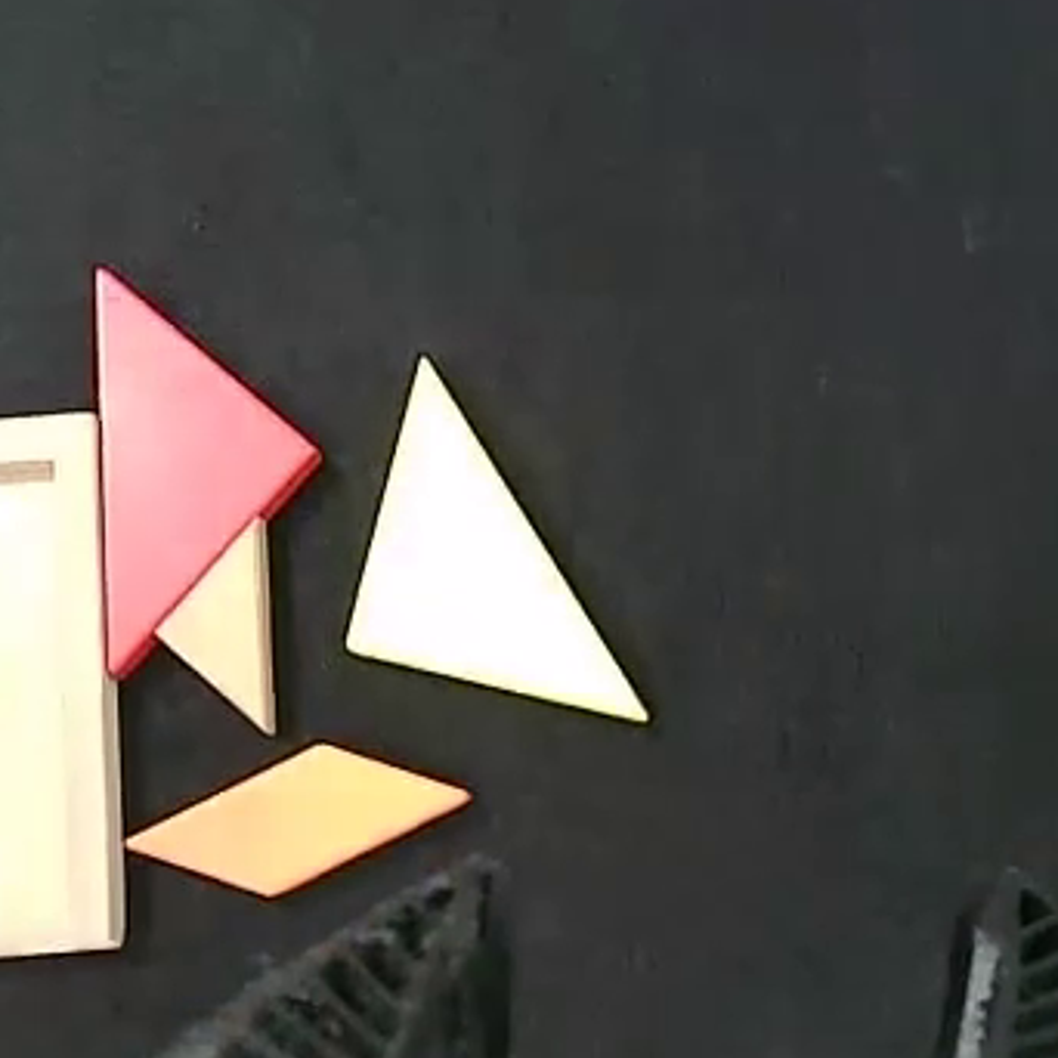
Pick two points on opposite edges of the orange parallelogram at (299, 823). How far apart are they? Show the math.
Real size ~ 2.6 cm
Edges: (272, 769), (324, 874)
Size in the image = sqrt((324 - 272)**2 + (874 - 769)**2) = 117 px
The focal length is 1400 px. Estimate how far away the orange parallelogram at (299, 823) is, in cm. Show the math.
Distance = focal length * real size / size in the image = 1400 * 2.6 / 117 = 31.1 cm
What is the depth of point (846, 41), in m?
0.309
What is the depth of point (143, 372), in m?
0.310
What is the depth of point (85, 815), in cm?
30.3
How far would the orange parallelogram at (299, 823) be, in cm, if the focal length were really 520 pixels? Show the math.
Distance = focal length * real size / size in the image = 520 * 2.6 / 117 = 11.6 cm
